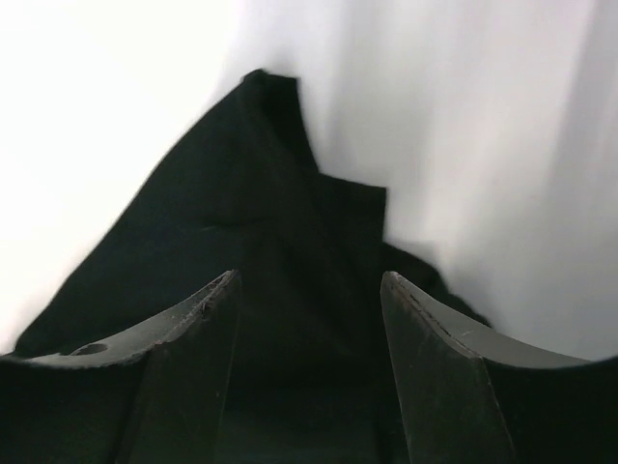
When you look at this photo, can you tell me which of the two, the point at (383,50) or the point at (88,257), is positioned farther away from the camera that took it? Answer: The point at (88,257)
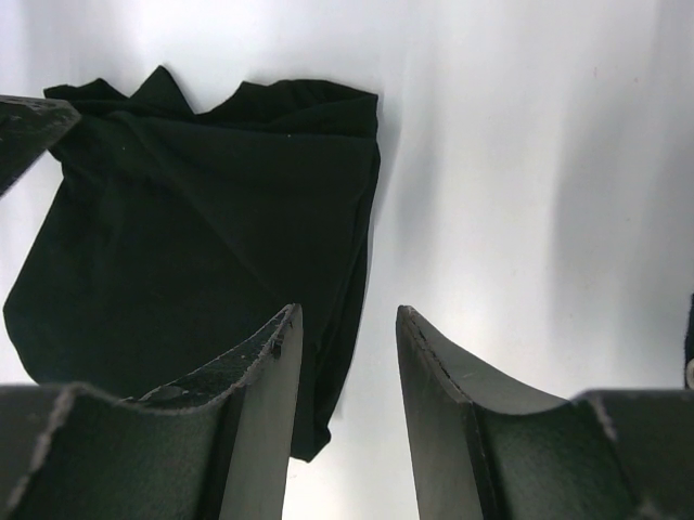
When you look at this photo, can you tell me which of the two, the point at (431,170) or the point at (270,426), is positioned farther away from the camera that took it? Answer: The point at (431,170)
